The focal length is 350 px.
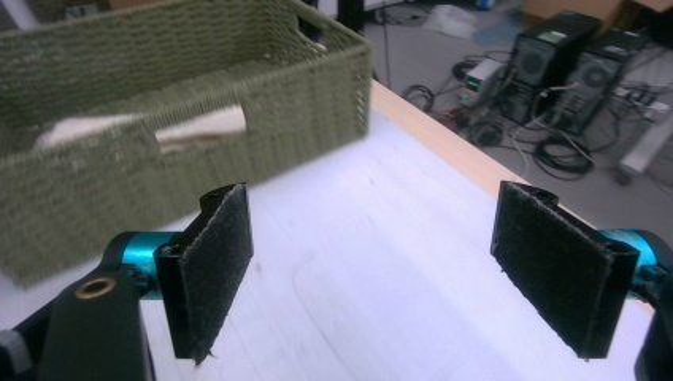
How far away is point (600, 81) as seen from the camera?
51.66 inches

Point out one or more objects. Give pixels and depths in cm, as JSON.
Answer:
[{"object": "basket", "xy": [159, 96], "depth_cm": 50.1}, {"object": "cloth", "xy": [197, 126], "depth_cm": 30.7}]

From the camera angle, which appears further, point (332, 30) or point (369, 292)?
point (332, 30)

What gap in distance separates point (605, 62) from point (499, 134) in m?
0.43

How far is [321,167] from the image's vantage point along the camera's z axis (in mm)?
408

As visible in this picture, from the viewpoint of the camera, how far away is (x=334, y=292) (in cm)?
30.0

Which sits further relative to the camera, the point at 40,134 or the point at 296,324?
the point at 40,134

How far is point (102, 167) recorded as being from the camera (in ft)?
0.93

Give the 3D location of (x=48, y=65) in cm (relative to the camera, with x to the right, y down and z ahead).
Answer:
(-35.4, -15.3, 42.2)

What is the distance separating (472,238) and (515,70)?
1365mm

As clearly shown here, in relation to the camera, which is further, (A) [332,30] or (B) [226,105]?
(A) [332,30]

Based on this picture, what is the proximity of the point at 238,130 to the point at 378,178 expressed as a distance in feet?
0.53

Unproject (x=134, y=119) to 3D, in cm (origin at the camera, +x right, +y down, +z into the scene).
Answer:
(-16.2, -5.6, 27.6)

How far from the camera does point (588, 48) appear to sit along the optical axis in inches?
51.86

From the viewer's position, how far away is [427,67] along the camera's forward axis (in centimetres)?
193.8

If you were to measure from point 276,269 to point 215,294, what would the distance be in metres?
0.24

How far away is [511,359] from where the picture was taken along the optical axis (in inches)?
10.34

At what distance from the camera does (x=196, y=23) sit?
483mm
